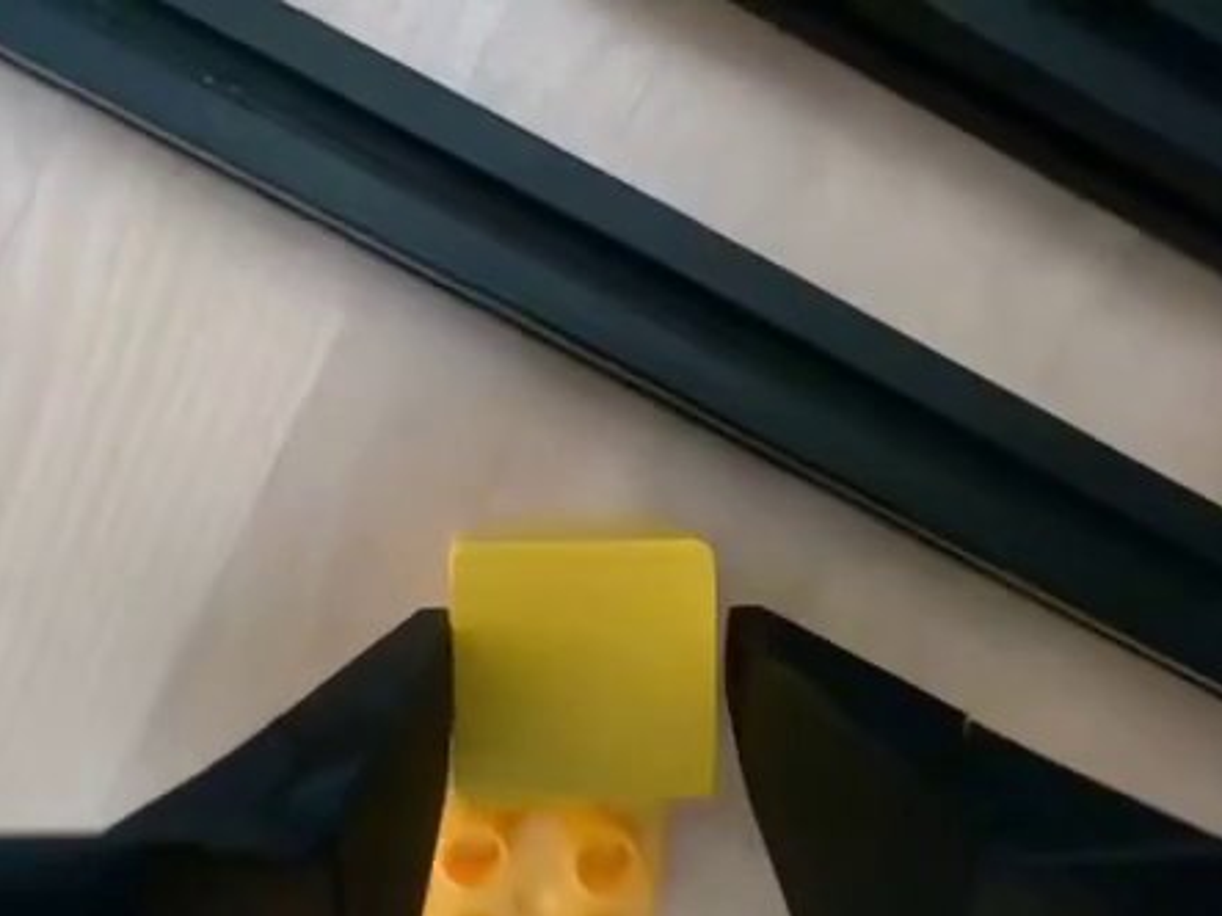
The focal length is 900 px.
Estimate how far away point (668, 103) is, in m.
0.126
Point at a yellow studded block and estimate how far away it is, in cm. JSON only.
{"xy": [550, 870], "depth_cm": 11.0}
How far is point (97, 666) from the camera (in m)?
0.132
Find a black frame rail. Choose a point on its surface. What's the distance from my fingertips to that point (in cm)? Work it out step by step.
Where the fingertips would meet: pixel (611, 651), depth ≈ 10.9 cm
Black frame rail: pixel (224, 73), depth ≈ 11.2 cm
Ahead = object depth - fingertip depth = 11.2 - 10.9 = 0.3 cm
Right of the fingertips ≈ -4.8 cm
Down from the fingertips ≈ -7.2 cm
Distance = √(ahead² + right² + down²) = √(0.3² + (-4.8)² + (-7.2)²) = 8.7 cm
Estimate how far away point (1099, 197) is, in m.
0.126
